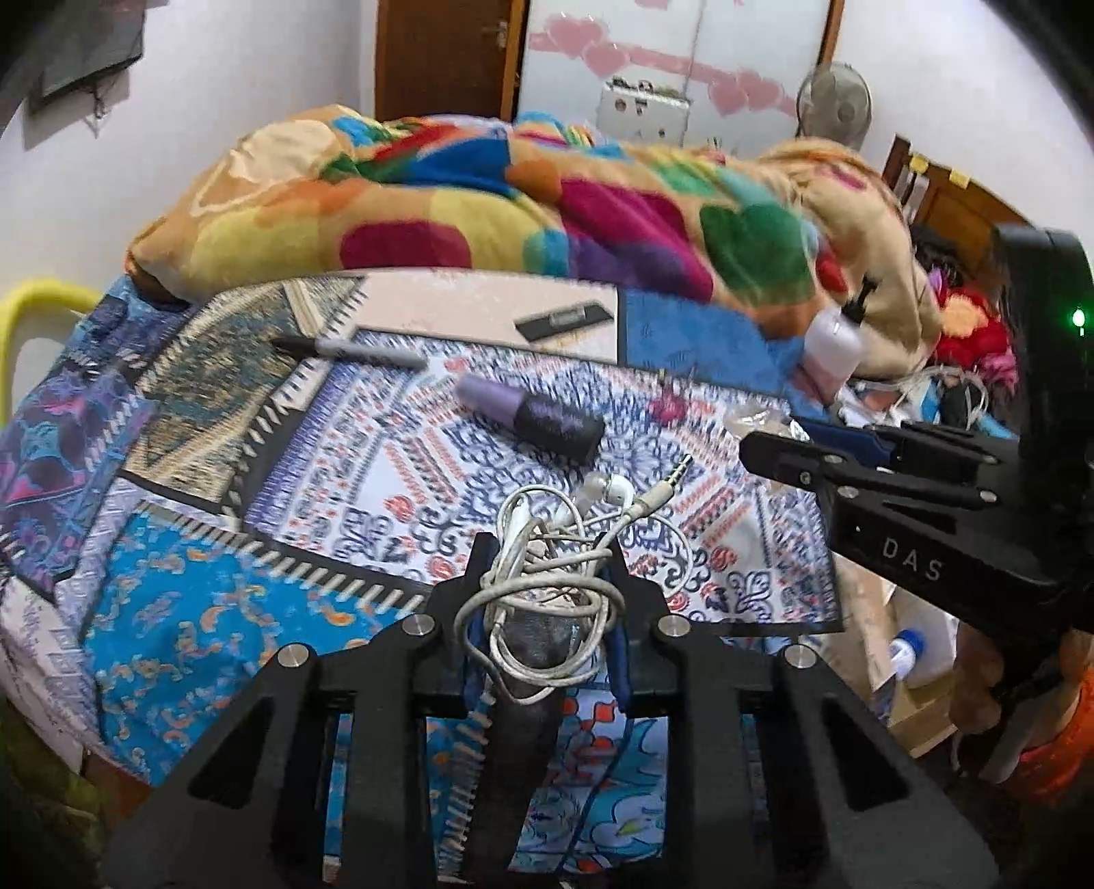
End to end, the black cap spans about 47 millimeters.
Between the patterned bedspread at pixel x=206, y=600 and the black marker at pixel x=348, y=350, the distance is 183 millimeters.
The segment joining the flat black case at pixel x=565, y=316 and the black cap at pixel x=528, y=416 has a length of 125 millimeters.
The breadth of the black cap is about 25 millimeters.
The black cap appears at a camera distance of 219 millimeters.
